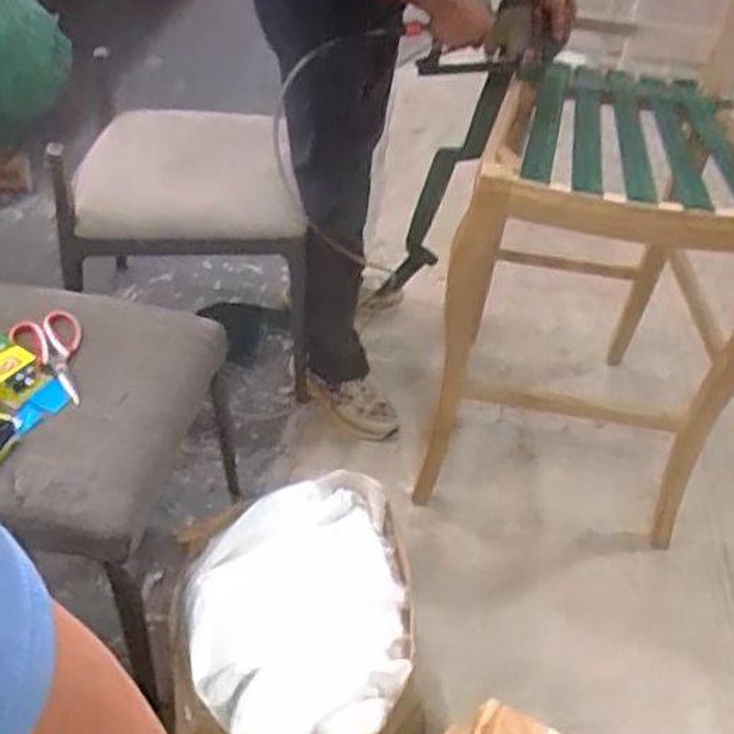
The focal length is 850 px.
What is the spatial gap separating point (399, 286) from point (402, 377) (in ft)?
0.703

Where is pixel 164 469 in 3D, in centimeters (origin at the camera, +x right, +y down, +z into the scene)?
(-26.7, 13.6, 111.6)

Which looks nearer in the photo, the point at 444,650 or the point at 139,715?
the point at 139,715

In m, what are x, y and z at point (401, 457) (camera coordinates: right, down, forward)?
(0.069, 0.182, 1.711)

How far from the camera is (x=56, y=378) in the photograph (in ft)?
4.073

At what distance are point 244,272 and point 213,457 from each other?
2.041ft

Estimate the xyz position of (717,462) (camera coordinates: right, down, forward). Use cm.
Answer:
(72.4, 19.8, 175.7)

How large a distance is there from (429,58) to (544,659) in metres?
1.055

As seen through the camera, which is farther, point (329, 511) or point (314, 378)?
point (314, 378)

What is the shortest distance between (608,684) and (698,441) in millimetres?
442

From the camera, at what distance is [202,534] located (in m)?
1.342

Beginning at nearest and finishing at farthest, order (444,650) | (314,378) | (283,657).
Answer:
1. (283,657)
2. (444,650)
3. (314,378)

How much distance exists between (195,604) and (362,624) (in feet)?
0.808

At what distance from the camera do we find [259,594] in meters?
1.261

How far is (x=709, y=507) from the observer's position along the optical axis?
1.679 metres

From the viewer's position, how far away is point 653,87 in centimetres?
141.9

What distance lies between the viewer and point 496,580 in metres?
1.562

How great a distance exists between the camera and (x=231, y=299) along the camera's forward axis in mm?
2111

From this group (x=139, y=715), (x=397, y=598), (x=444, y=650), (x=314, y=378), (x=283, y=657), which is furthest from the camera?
(x=314, y=378)

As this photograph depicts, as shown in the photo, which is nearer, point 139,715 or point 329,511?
point 139,715

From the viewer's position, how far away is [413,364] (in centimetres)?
197.0

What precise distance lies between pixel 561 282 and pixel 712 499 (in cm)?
68.3

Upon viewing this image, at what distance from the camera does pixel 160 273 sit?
2.158 m
